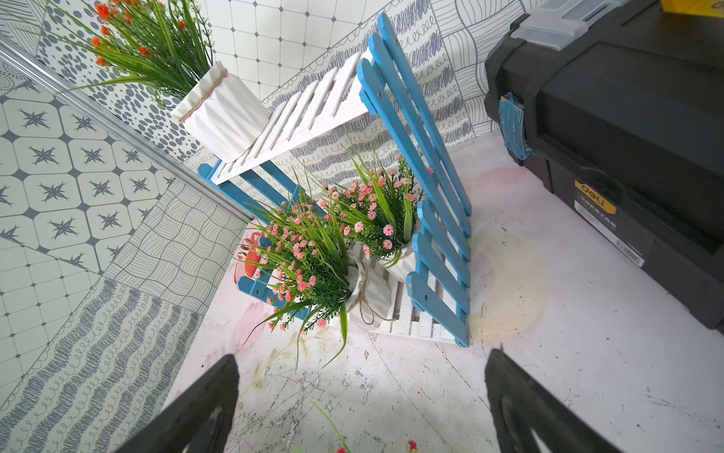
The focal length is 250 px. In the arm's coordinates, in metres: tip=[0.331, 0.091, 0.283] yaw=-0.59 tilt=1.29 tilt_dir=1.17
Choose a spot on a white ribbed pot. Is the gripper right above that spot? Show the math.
White ribbed pot: pixel (220, 112)
Where the gripper would land: (504, 445)
Error right in the image ≈ -0.147 m
Error up in the image ≈ 0.254 m
Image right, in the arm's axes = (cos(yaw), sin(yaw)) = (cos(-0.59), sin(-0.59)) = (0.831, -0.556)
Image up, in the arm's axes = (-sin(yaw), cos(yaw)) = (0.556, 0.831)
Move = error right · image right + error up · image up = -0.147 · (0.831, -0.556) + 0.254 · (0.556, 0.831) = (0.019, 0.293) m
New position = tip + move = (0.331, 0.091) + (0.019, 0.293) = (0.350, 0.384) m
Distance to move = √(0.019² + 0.293²) = 0.294 m
Lined up (within 0.02 m)? 0.294 ≥ 0.02, so no
